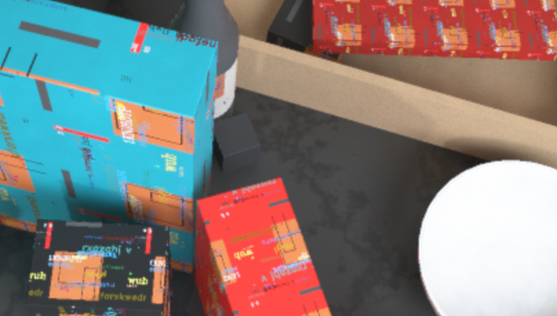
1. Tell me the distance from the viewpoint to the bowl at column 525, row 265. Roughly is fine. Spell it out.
eighty-six centimetres
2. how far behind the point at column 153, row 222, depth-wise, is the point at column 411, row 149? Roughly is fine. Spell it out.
sixteen centimetres
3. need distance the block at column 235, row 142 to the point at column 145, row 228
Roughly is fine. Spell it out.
twenty centimetres
